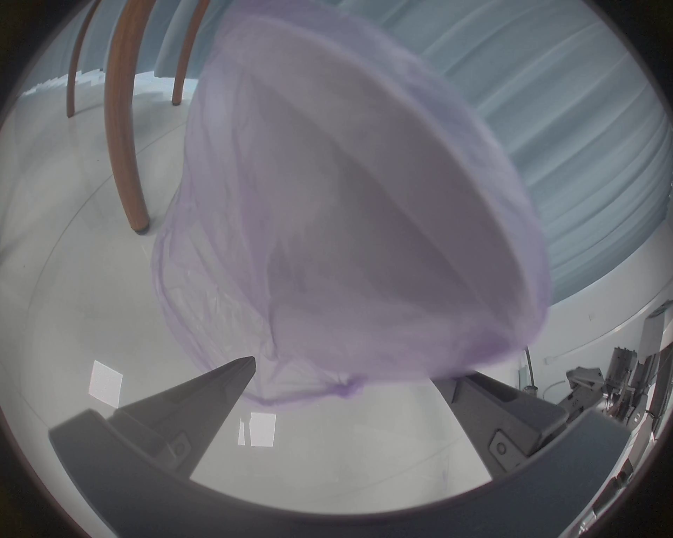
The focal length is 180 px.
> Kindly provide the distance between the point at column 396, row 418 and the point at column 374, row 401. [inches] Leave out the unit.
2.7
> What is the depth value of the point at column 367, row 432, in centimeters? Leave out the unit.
20.6
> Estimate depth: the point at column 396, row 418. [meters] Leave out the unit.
0.236
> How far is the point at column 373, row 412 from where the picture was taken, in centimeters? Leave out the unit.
22.1
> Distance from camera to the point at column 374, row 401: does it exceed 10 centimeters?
Yes
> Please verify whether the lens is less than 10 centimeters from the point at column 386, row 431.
No
